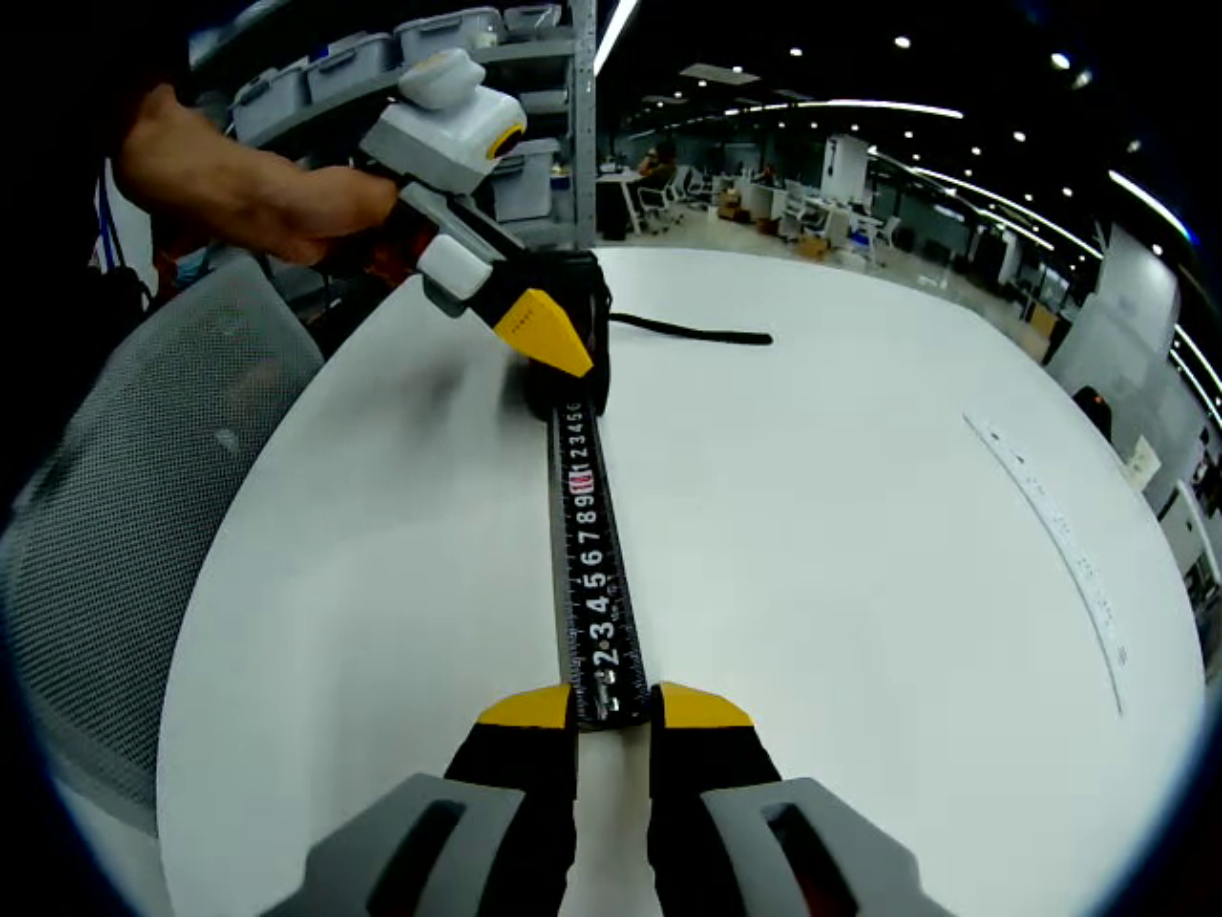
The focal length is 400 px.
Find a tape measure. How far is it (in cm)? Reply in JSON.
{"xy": [608, 679], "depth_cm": 11.1}
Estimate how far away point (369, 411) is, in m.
0.242
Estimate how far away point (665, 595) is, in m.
0.155
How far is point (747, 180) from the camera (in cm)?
359.7
